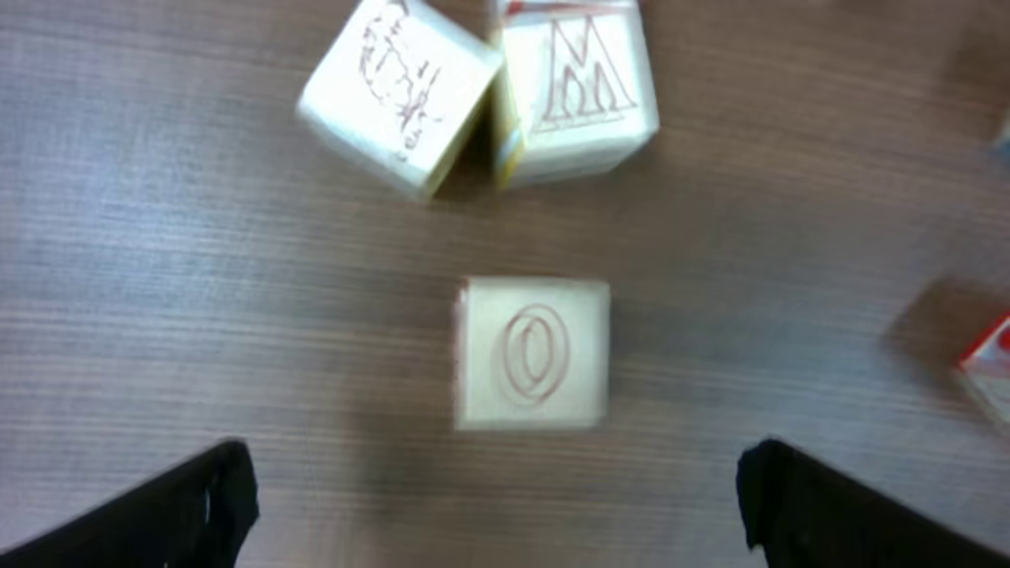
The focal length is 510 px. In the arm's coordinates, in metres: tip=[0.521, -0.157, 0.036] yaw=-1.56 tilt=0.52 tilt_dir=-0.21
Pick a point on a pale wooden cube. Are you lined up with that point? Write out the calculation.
Pale wooden cube: pixel (531, 321)
Going straight down, the gripper lands at: (480, 415)
Offset right in the picture ≈ 0.008 m
Offset up in the picture ≈ 0.027 m
Picture right, in the arm's axes = (cos(yaw), sin(yaw)) = (cos(-1.56), sin(-1.56)) = (0.011, -1.000)
Picture up, in the arm's axes = (-sin(yaw), cos(yaw)) = (1.000, 0.011)
Move = offset right · picture right + offset up · picture up = 0.008 · (0.011, -1.000) + 0.027 · (1.000, 0.011) = (0.027, -0.008) m
New position = tip + move = (0.521, -0.157) + (0.027, -0.008) = (0.548, -0.165) m
Distance to move = √(0.027² + (-0.008)²) = 0.028 m
Lined up (within 0.02 m)? 0.028 ≥ 0.02, so no
